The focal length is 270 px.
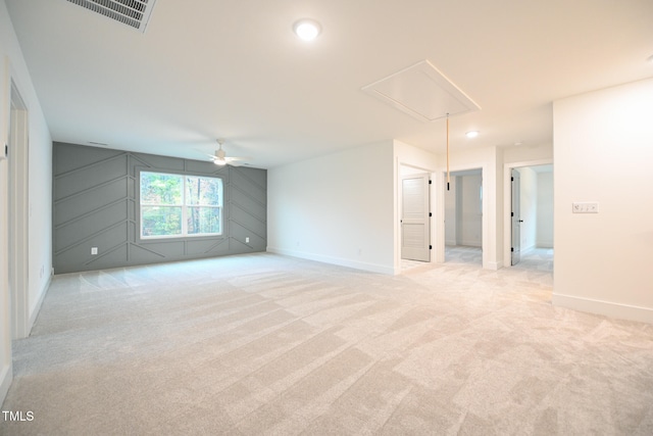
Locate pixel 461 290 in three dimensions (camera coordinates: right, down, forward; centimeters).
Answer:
(195, 104, 386)

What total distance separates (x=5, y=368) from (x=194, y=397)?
4.02ft

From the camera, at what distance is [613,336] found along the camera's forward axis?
2.40 metres

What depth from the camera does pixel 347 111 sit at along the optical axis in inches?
141

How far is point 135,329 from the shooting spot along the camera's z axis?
102 inches

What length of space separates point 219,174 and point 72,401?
6.18 meters

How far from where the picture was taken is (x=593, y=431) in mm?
1363

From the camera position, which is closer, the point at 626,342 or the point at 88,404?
the point at 88,404

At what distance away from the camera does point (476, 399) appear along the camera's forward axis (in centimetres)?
159

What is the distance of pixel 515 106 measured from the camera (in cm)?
338

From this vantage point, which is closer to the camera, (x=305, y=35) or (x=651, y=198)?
(x=305, y=35)

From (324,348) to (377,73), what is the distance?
255 centimetres

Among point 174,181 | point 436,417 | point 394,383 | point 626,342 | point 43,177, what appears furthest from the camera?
point 174,181

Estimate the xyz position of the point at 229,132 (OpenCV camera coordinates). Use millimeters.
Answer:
(-1623, -1427, 4457)

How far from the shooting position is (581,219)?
3055 mm

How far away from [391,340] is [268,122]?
334 centimetres

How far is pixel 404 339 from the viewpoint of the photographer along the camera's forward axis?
2354mm

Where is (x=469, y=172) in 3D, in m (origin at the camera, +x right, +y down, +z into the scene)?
(4.53, -1.45, 8.45)

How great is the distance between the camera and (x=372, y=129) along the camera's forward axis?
4305 millimetres

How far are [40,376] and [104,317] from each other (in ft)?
3.83

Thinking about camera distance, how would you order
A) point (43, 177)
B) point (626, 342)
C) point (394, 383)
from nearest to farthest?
point (394, 383) < point (626, 342) < point (43, 177)

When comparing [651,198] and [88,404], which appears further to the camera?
[651,198]

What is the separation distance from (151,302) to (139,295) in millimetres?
480
